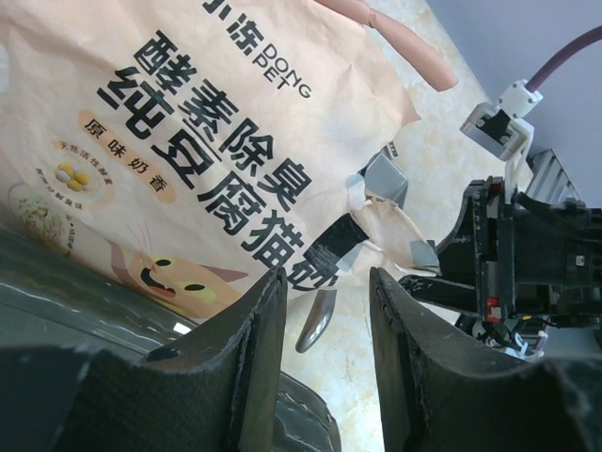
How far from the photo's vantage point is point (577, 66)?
1.938 ft

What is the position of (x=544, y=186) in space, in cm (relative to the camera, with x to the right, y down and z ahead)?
(41.9, -6.7, 66.9)

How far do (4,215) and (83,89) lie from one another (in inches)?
5.39

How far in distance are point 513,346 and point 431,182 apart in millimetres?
237

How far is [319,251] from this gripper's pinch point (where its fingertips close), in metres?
0.074

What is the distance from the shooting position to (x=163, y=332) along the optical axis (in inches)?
10.06

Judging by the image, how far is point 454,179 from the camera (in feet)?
1.820

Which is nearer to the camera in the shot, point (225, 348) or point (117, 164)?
point (225, 348)

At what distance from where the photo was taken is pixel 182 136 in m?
0.191

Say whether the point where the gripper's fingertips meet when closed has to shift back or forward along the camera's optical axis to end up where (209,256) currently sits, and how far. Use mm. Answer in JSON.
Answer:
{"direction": "forward", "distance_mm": 66}

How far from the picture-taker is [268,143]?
205 mm

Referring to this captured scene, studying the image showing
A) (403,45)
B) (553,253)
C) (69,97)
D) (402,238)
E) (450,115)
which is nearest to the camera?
(69,97)

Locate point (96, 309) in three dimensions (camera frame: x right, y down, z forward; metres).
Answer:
(-0.112, 0.046, 0.231)

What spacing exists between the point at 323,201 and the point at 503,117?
0.149 meters

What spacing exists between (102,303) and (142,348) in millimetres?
34

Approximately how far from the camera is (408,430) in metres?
0.076

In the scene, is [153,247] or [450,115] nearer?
[153,247]

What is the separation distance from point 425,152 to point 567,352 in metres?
0.396

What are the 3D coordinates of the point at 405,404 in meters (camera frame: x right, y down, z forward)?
(0.021, 0.035, 0.078)

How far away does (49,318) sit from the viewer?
0.707ft

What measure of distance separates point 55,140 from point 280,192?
0.355 ft

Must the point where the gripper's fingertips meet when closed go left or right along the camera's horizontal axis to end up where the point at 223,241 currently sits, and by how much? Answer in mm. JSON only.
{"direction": "left", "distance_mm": 49}

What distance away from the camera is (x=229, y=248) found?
211 millimetres

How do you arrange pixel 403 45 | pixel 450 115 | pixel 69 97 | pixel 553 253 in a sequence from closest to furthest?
1. pixel 69 97
2. pixel 403 45
3. pixel 553 253
4. pixel 450 115

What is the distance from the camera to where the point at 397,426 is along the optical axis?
8.7 cm

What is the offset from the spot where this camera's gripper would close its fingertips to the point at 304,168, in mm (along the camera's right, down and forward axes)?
(-8, -49, 64)

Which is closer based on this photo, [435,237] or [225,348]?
[225,348]
